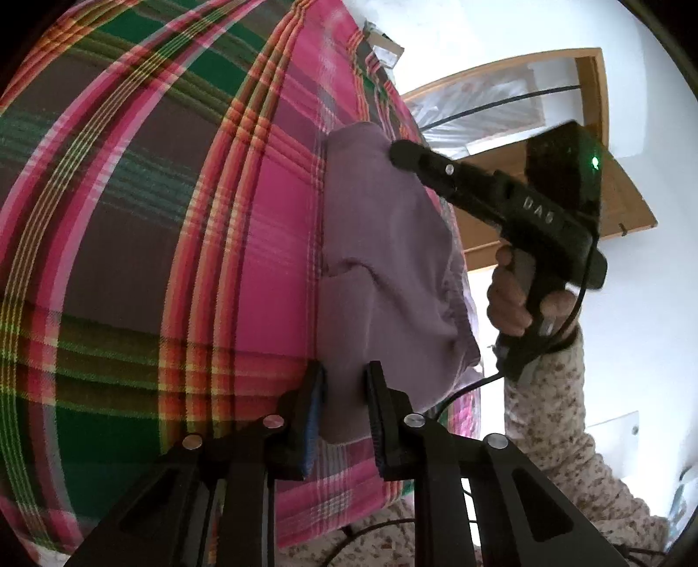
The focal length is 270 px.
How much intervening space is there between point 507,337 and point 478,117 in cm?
206.3

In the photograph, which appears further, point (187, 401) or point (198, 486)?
point (187, 401)

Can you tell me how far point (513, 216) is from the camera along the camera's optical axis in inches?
4.38

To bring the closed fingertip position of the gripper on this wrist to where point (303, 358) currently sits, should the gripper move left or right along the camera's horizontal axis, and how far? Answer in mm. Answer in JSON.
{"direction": "left", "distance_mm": 21}

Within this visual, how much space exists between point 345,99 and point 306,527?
369 millimetres

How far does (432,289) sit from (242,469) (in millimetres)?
174

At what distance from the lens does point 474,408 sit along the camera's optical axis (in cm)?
40.9

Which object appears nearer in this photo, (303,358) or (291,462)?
(291,462)

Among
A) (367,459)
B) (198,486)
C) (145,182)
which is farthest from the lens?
(367,459)

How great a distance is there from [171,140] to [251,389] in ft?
0.36

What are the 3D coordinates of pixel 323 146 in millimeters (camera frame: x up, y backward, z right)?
(116, -180, -18)

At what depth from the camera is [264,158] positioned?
0.13 metres

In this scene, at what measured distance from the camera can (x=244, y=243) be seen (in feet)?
0.36

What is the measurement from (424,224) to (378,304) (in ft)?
0.26

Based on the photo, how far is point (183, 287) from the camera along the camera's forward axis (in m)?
0.08

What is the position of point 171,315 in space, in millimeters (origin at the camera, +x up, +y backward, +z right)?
(-6, -77, -60)

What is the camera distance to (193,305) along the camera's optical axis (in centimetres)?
8.5

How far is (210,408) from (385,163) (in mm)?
168

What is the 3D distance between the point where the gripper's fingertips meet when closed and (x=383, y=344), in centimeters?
3.0

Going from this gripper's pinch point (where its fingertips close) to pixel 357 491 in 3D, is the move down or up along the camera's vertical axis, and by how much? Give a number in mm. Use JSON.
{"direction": "down", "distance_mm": 80}

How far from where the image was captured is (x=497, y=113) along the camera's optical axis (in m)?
1.39

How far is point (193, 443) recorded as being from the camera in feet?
0.21

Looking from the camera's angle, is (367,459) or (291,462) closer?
(291,462)

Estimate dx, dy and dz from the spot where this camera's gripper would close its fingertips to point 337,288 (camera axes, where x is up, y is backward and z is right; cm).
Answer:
(4.0, -0.7, -0.5)

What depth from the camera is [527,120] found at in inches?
55.17

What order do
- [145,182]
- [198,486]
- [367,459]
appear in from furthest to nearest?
[367,459] > [145,182] > [198,486]

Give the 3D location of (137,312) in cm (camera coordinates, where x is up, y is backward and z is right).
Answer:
(-0.4, -6.7, -6.8)
